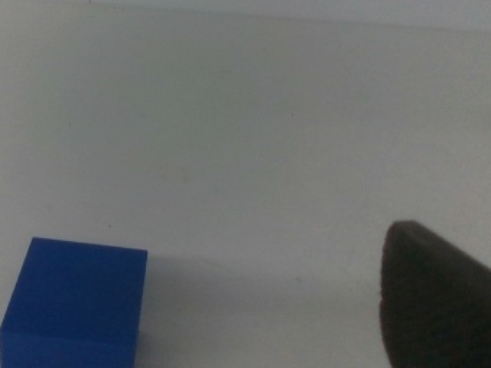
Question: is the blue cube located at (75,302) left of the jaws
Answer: yes

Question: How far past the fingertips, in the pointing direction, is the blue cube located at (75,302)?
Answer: around 4.4 inches

